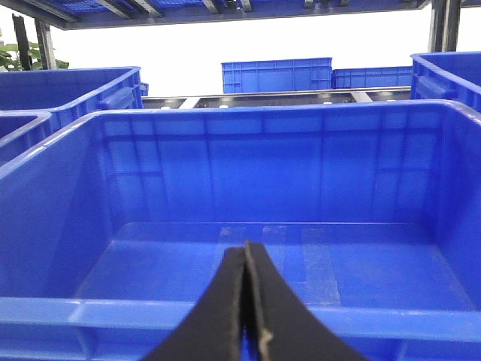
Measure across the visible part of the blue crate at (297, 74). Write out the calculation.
Real size ≈ 41.8 cm
Edge pixels: (223, 78), (331, 73)
Size in the image = sqrt((331 - 223)^2 + (78 - 73)^2) = 108 px
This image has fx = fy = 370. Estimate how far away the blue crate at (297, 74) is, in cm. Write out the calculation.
Distance from the camera = focal length * real size / size in the image = 370 * 41.8 / 108 = 143.2 cm
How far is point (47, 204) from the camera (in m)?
0.355
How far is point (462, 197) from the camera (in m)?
0.382
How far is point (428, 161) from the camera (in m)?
0.439
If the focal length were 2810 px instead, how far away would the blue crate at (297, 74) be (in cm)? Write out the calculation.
Distance from the camera = focal length * real size / size in the image = 2810 * 41.8 / 108 = 1087.6 cm
